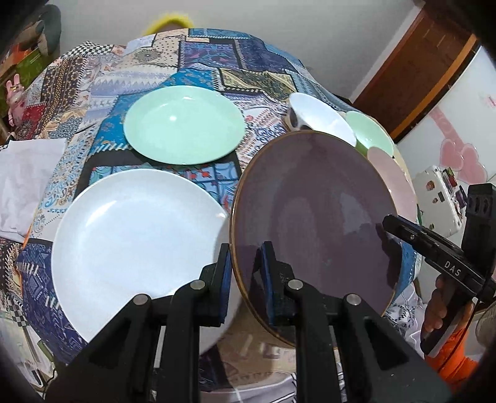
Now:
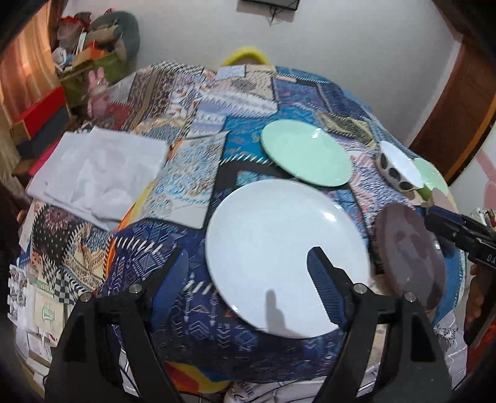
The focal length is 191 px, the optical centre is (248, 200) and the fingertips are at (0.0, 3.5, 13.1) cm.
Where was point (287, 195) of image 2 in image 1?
[129, 189]
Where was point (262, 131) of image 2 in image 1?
[129, 109]
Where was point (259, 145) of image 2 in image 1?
[122, 128]
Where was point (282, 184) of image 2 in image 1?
[125, 176]
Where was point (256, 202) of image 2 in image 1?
[96, 206]
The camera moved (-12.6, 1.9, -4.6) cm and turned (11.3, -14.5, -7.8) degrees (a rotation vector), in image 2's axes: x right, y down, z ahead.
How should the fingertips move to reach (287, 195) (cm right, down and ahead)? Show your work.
Match in image 1: (129, 189)
Lens distortion: too large to triangulate
Depth ≈ 24.8 cm
Right of the camera = (x − centre x) × depth ÷ focal length = (287 − 248) × 24.8 ÷ 191 = 5.1 cm
Down from the camera = (y − centre y) × depth ÷ focal length = (195 − 200) × 24.8 ÷ 191 = -0.6 cm
From the fingertips = (right, down, depth) − fingertips = (5.1, -0.6, 24.8) − (0.0, 3.5, 13.1) = (5.1, -4.1, 11.7) cm
If I closed now, would that point be between the fingertips? no
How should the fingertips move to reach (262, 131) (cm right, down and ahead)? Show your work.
Match in image 1: (129, 109)
Lens distortion: too large to triangulate
Depth ≈ 32.8 cm
Right of the camera ≈ 2.5 cm
Down from the camera ≈ -12.3 cm
From the fingertips = (right, down, depth) − fingertips = (2.5, -12.3, 32.8) − (0.0, 3.5, 13.1) = (2.5, -15.8, 19.7) cm
If I closed now, would that point be between the fingertips? no
